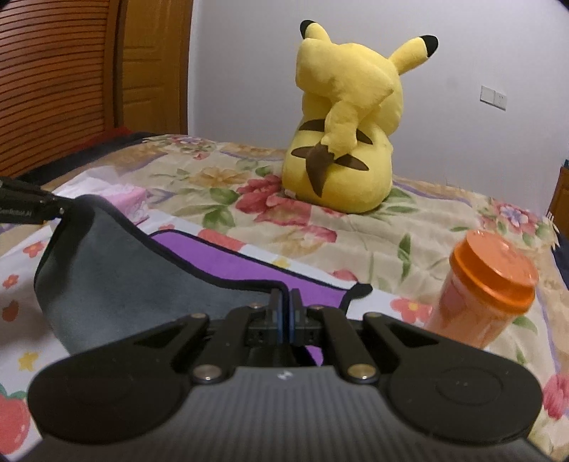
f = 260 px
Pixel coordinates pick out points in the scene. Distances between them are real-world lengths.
[INFO] straight-line distance the point at 431,256 to the point at 400,279: 10.4 centimetres.
[INFO] orange lidded bottle (x, y): 487,295
[INFO] distance between the point at 170,191 and the point at 195,30: 164.2 centimetres.
[INFO] towel position in the image: 117,277
